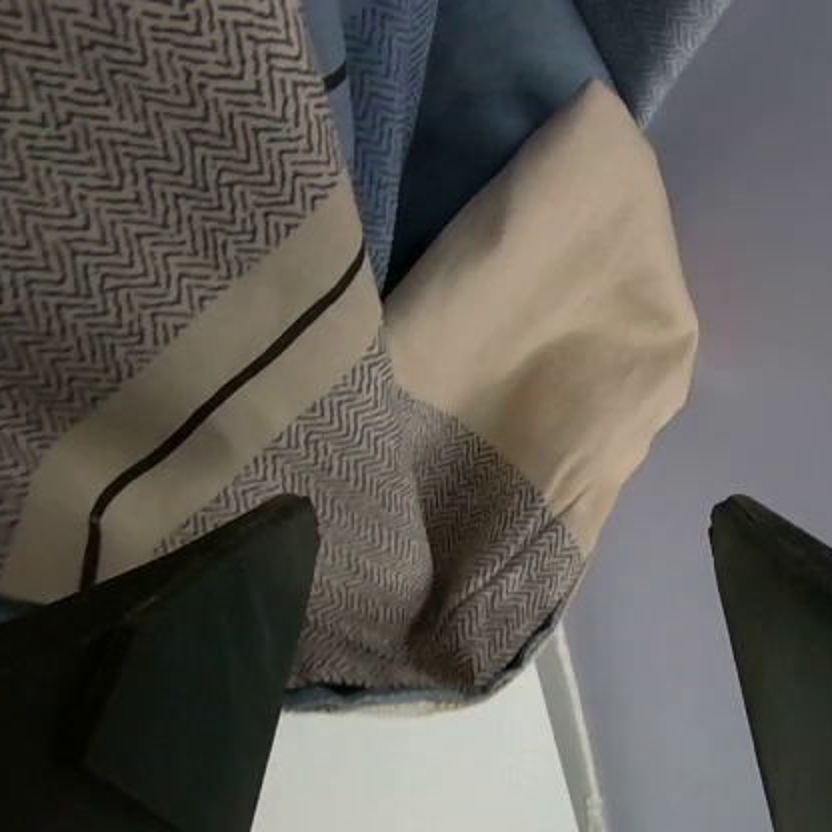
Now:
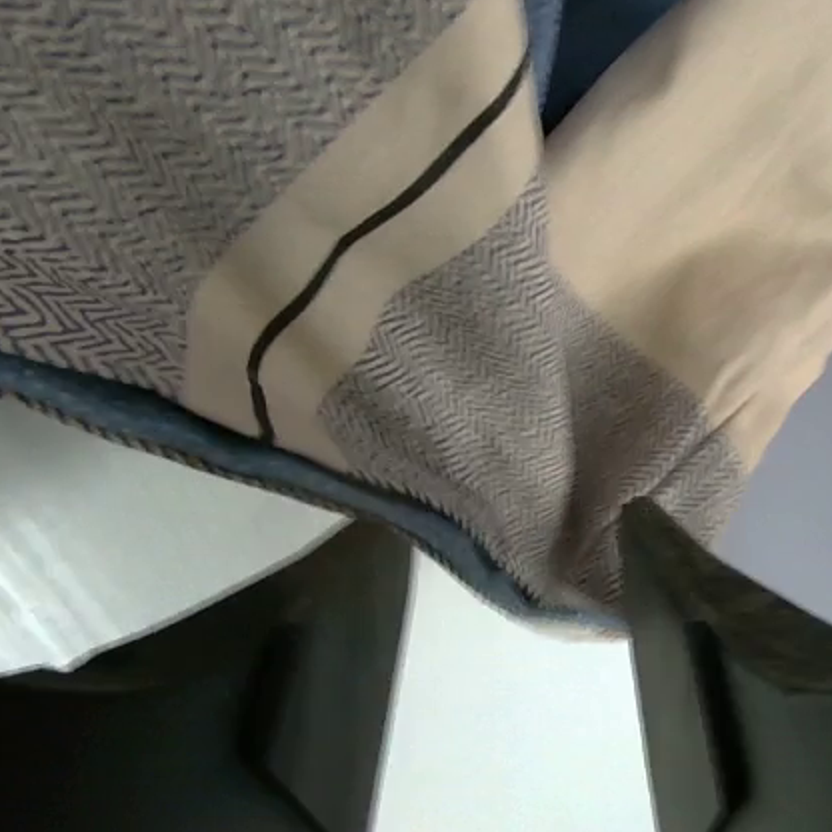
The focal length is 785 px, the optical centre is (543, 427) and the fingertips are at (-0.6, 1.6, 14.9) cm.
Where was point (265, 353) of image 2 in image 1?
[110, 502]
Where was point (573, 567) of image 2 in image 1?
[430, 645]
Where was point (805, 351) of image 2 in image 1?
[633, 440]
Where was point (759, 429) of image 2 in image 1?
[594, 513]
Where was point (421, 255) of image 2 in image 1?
[267, 417]
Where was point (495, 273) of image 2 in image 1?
[340, 422]
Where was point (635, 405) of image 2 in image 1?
[489, 495]
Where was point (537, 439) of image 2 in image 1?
[391, 551]
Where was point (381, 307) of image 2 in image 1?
[232, 473]
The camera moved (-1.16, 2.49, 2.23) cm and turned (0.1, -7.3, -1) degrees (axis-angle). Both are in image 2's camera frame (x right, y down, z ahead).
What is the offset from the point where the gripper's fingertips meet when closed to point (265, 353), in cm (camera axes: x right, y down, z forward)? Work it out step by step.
Match in image 1: (110, 502)
Lens distortion: small
Corrected for the turn = (110, 502) rotated by (-0.1, 7.3, 1) degrees = (231, 493)
Disparity in y = 493 - 353 = 140 px
Pixels from centre = 493 - 427 = 66 px
Depth = (focal length × move down - pixels from centre × move ahead) / disparity = (785 × 2.49 - 66 × 2.23) / 140 = (1954.65 - 147.18) / 140 = 1807.47 / 140 = 12.9 cm
Right of the camera = (x - centre x) × depth / focal length = (265 - 543) × 12.9 / 785 = -4.6 cm
Down from the camera = (y - centre y) × depth / focal length = (353 - 427) × 12.9 / 785 = -1.2 cm
Offset = (right, down, depth) - fingertips = (-4.6, -1.2, 12.9) - (-0.6, 1.6, 14.9) = (-4.0, -2.8, -2.0) cm
If I closed now, would that point be between the fingertips? no
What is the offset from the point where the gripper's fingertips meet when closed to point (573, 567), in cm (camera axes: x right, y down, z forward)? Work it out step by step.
Match in image 1: (430, 645)
Lens distortion: small
Corrected for the turn = (430, 645) rotated by (-0.1, 7.3, 1) degrees = (527, 643)
Disparity in y = 643 - 567 = 76 px
Pixels from centre = 643 - 427 = 216 px
Depth = (focal length × move down - pixels from centre × move ahead) / disparity = (785 × 2.49 - 216 × 2.23) / 76 = (1954.65 - 481.68) / 76 = 1472.97 / 76 = 19.4 cm
Right of the camera = (x - centre x) × depth / focal length = (573 - 543) × 19.4 / 785 = 0.7 cm
Down from the camera = (y - centre y) × depth / focal length = (567 - 427) × 19.4 / 785 = 3.5 cm
Offset = (right, down, depth) - fingertips = (0.7, 3.5, 19.4) - (-0.6, 1.6, 14.9) = (1.3, 1.9, 4.5) cm
If I closed now, would that point be between the fingertips? no
